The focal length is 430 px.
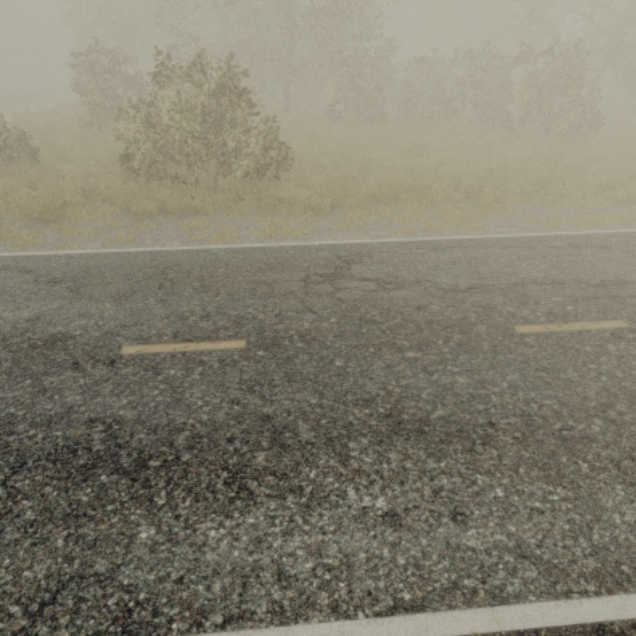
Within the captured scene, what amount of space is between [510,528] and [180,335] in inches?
192

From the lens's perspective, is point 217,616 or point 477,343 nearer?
point 217,616

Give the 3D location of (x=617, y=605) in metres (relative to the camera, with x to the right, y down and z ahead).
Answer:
(2.50, 2.40, 3.59)

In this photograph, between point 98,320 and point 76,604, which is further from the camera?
point 98,320

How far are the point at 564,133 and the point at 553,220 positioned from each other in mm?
7945

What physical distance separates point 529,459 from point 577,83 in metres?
17.4

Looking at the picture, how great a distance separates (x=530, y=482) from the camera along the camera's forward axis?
4.46 meters

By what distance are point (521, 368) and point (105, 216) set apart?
10321mm

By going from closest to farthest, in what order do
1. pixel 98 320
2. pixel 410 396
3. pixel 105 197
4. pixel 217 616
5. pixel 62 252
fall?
pixel 217 616 → pixel 410 396 → pixel 98 320 → pixel 62 252 → pixel 105 197

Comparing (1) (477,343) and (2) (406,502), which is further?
(1) (477,343)

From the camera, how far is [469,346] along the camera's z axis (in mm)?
6205

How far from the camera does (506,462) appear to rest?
15.2ft

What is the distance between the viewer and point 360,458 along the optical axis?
4.69 m

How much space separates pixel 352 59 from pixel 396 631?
2032 cm

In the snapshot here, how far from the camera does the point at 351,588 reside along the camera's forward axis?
3.69 m

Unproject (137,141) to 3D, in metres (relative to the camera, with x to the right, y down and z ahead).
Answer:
(-5.21, -5.11, 12.33)

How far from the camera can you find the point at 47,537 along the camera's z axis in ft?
13.2

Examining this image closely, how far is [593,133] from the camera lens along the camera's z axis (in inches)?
718

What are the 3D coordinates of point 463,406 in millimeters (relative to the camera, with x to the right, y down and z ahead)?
(1796, 1083, 5273)

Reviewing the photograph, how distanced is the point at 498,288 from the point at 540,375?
225cm

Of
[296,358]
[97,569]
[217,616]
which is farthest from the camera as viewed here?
[296,358]

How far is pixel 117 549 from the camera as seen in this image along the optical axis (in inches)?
155

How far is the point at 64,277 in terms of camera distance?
801 centimetres
